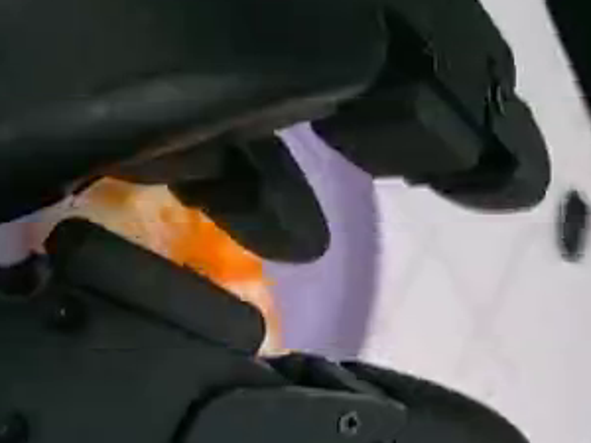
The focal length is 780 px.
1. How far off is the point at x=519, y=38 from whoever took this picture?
It's 52.9 centimetres away.
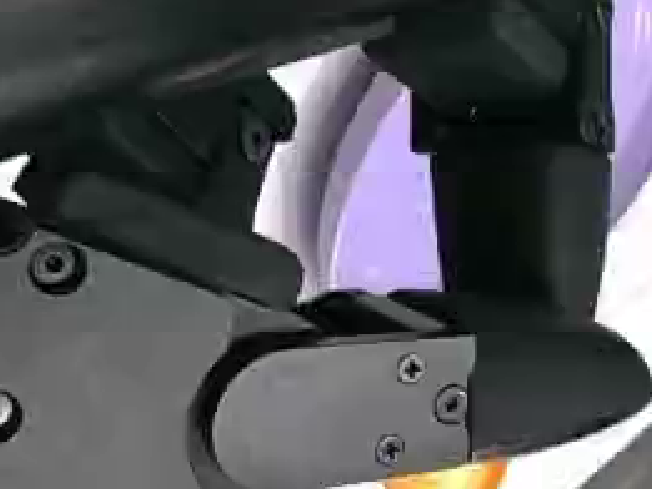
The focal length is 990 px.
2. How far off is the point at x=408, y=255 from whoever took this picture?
It's 38.5 centimetres away.
